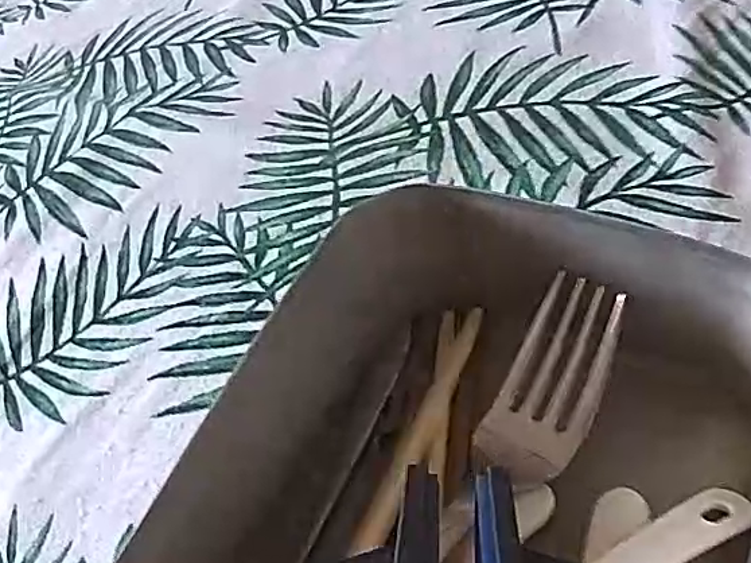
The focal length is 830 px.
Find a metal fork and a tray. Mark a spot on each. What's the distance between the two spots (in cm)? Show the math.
Metal fork: at (537, 424), depth ≈ 21.5 cm
Tray: at (716, 369), depth ≈ 21.1 cm
Offset in the image plane ≈ 5.0 cm
Depth offset = 21.5 - 21.1 = 0.4 cm
Straight-line distance = sqrt(offset in the image plane^2 + depth offset^2) = sqrt(5.0^2 + 0.4^2) = 5.0 cm
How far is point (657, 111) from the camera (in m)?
0.300
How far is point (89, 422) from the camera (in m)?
0.250
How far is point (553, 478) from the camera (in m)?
0.211
